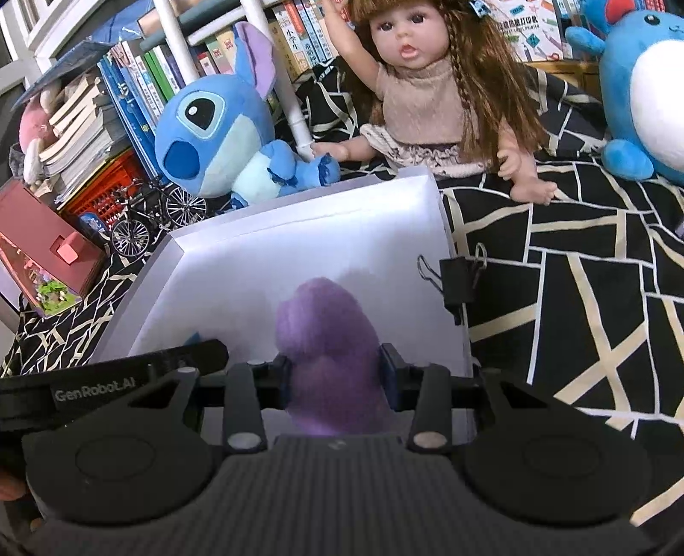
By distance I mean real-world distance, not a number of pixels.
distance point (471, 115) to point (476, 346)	19.6 cm
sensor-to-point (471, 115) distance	23.6 cm
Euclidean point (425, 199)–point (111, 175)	44.2 cm
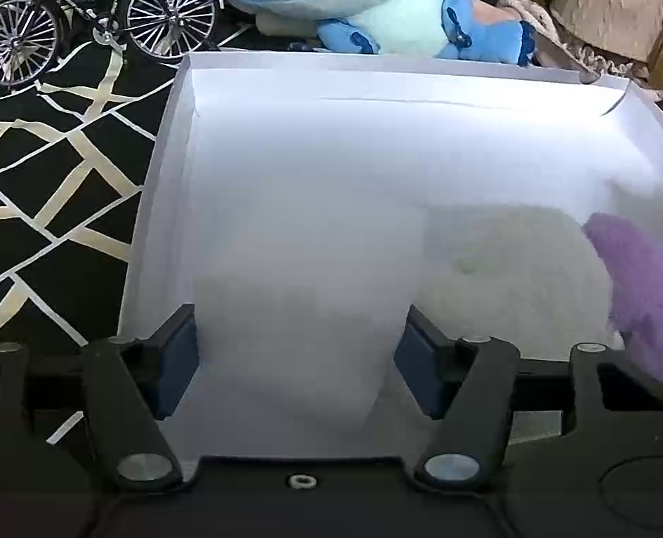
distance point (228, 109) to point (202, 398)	17.2 cm
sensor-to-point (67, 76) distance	30.1 cm
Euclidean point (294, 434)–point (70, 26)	29.9 cm
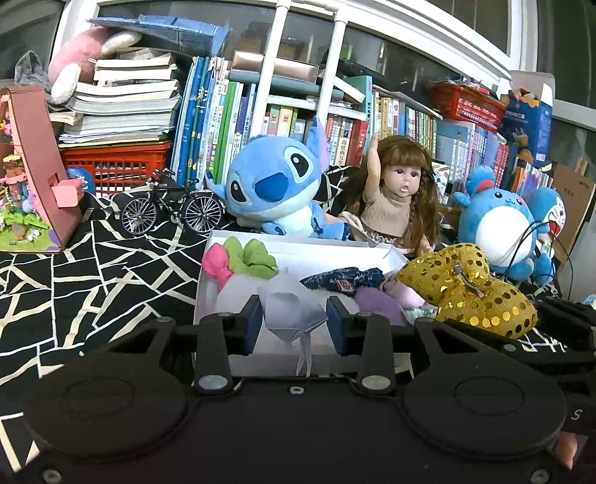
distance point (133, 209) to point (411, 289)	40.4 cm
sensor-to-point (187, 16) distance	48.9 cm
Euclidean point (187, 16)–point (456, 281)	76.1 cm
